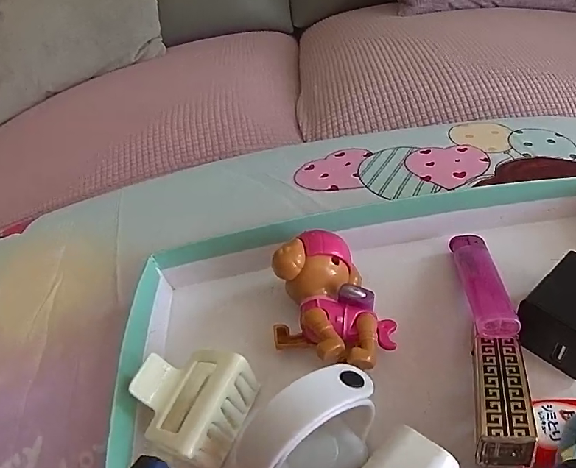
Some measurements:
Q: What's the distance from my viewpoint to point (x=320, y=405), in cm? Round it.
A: 15
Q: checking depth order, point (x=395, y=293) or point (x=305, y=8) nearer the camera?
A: point (x=395, y=293)
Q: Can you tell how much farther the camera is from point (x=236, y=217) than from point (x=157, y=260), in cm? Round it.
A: 6
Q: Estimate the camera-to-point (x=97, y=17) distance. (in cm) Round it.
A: 73
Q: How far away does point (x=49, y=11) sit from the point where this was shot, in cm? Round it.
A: 72
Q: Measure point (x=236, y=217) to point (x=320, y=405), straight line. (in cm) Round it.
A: 19
